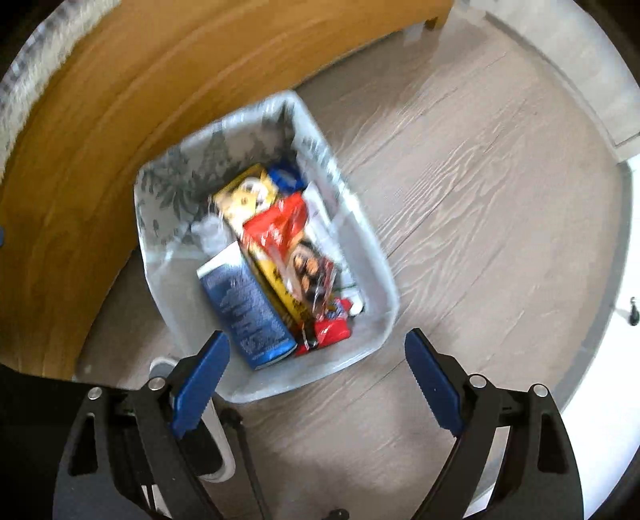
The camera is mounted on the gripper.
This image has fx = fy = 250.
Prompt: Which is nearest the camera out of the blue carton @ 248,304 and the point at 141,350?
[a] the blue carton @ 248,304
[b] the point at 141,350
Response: [a]

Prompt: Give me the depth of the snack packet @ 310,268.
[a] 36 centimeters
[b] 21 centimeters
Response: [a]

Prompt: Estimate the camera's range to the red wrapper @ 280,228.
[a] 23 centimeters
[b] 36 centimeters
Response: [b]

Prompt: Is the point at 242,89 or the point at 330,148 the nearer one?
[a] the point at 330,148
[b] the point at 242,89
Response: [b]

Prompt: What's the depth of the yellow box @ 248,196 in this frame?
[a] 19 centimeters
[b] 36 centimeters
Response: [b]

